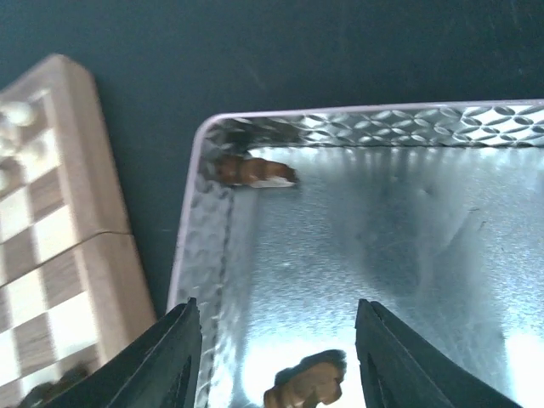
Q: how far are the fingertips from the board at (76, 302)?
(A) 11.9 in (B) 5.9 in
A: B
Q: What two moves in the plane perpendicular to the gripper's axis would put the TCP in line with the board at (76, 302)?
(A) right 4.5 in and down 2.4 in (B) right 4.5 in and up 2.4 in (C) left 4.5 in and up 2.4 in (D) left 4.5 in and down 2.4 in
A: D
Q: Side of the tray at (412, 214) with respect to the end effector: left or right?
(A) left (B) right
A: B
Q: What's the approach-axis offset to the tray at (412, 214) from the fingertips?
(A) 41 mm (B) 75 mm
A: B
